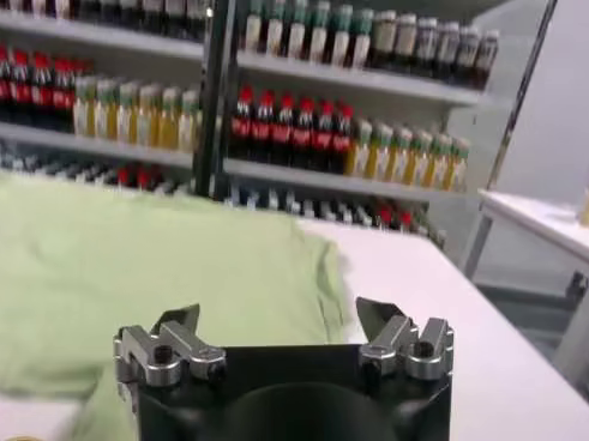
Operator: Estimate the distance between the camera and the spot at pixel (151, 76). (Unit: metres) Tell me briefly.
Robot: The camera is 1.29 metres from the spot at pixel (151, 76).
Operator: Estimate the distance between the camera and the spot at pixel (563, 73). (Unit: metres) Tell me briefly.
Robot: The camera is 1.95 metres from the spot at pixel (563, 73).
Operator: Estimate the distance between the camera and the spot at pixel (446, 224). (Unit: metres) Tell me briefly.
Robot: The camera is 1.55 metres from the spot at pixel (446, 224).
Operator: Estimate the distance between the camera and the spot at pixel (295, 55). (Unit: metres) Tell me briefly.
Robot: The camera is 1.22 metres from the spot at pixel (295, 55).
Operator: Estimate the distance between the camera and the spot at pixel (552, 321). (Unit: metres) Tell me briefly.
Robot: The camera is 2.19 metres from the spot at pixel (552, 321).
